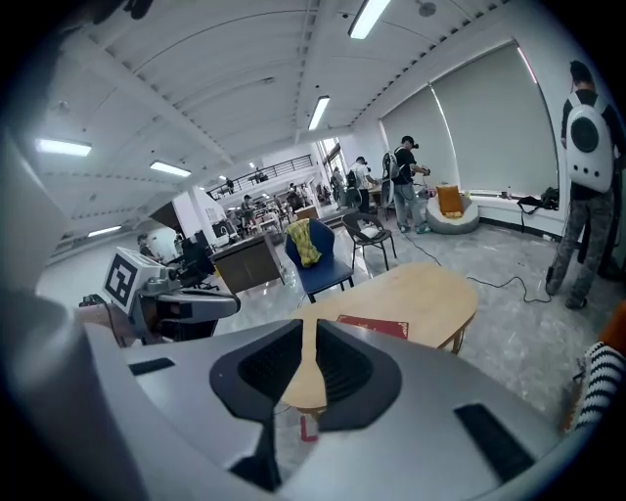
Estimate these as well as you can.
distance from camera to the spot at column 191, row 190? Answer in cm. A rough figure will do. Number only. 325
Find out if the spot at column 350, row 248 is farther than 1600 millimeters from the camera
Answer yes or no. yes
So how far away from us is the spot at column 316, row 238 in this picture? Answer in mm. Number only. 1239
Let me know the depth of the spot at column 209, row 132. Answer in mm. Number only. 1916
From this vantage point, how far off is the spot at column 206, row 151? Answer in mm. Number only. 2447
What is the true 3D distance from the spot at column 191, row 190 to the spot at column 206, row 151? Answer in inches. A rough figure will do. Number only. 56
